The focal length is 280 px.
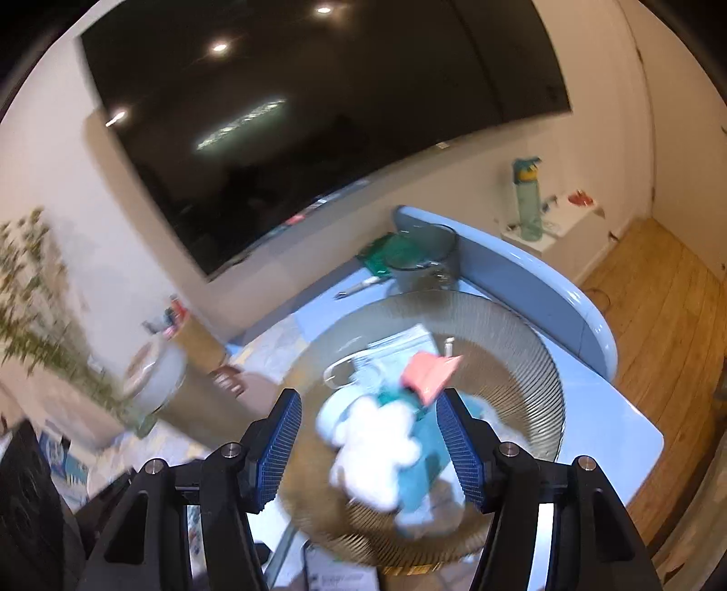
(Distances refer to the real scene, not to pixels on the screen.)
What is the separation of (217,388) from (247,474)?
202mm

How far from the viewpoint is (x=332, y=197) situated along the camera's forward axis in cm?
38.9

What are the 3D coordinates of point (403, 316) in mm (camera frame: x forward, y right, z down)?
(330, 44, -7)

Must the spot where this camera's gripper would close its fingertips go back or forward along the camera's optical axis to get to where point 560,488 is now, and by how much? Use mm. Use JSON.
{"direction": "back", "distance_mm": 73}

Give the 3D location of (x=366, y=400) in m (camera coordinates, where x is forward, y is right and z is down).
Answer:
(0.243, 0.001, 0.069)

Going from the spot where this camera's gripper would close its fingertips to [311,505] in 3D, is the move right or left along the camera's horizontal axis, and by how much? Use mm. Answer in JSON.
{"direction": "left", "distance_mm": 51}

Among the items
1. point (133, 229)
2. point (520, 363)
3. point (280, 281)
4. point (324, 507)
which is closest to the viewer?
point (324, 507)

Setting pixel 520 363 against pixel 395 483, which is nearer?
pixel 395 483

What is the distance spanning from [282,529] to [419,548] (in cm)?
12.9

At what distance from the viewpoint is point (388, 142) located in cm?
37.3

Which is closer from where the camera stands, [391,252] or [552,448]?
[552,448]

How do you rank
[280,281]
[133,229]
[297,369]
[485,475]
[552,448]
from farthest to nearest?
1. [280,281]
2. [133,229]
3. [297,369]
4. [552,448]
5. [485,475]

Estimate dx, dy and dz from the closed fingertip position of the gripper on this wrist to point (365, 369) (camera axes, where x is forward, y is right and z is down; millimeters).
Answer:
(181, -1, 16)

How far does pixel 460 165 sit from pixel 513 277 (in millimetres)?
406

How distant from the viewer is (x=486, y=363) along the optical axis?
292mm

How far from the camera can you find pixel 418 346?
309 mm

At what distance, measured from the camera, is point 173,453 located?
36.9 cm

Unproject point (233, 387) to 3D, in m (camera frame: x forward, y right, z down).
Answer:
(0.304, -0.159, 0.078)

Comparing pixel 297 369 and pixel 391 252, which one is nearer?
pixel 297 369

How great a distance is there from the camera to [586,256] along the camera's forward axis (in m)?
1.071

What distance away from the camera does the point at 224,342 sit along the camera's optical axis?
541mm

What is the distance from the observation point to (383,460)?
20.3cm

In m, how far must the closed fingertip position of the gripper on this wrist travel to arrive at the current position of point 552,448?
0.144

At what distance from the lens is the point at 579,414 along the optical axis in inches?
8.24

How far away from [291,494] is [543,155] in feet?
3.320

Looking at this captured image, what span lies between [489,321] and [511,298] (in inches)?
3.12

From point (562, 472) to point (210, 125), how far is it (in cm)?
45.2
